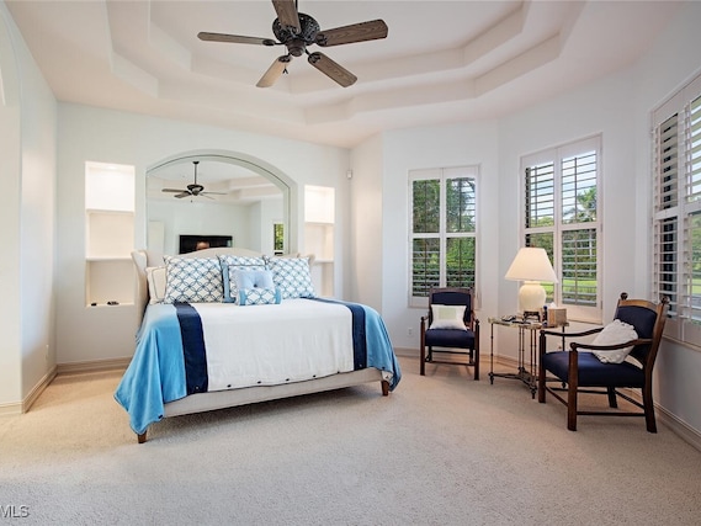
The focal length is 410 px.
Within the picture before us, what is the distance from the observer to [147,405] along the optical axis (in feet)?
8.21

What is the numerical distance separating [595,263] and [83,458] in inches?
169

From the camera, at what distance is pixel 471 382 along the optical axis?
3967mm

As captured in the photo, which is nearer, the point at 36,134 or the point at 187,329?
the point at 187,329

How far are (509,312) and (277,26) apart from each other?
12.1ft

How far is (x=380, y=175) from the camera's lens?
5222mm

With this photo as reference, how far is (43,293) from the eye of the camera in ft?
11.7

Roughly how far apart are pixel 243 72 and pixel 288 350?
292 centimetres

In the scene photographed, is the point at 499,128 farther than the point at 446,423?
Yes

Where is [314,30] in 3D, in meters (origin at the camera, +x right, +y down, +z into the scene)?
(-0.23, -1.48, 2.61)

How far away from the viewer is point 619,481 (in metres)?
2.19

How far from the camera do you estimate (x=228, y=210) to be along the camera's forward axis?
16.9 feet

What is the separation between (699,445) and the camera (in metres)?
2.57

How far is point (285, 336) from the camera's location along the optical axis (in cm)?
307

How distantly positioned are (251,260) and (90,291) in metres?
1.86

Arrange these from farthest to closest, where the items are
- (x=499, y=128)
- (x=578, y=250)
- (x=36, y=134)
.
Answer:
(x=499, y=128)
(x=578, y=250)
(x=36, y=134)

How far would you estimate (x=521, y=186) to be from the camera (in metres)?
4.64

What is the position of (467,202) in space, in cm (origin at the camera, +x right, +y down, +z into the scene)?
(141, -73, 503)

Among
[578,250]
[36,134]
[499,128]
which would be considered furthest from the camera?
[499,128]

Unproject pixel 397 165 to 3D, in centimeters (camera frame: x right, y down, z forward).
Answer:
(58, -122, 518)

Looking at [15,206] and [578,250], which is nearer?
[15,206]

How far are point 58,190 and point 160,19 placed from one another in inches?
79.5

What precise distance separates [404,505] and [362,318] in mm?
1617
